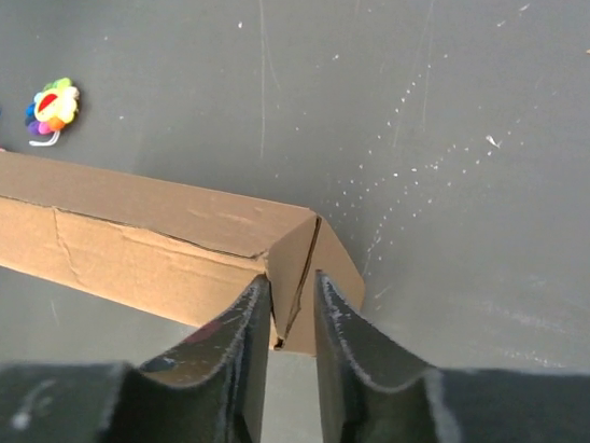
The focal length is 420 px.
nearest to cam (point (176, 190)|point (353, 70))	point (176, 190)
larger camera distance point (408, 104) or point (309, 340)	point (408, 104)
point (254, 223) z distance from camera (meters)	0.180
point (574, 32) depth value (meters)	0.338
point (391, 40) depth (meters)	0.384
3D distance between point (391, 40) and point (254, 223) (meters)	0.283
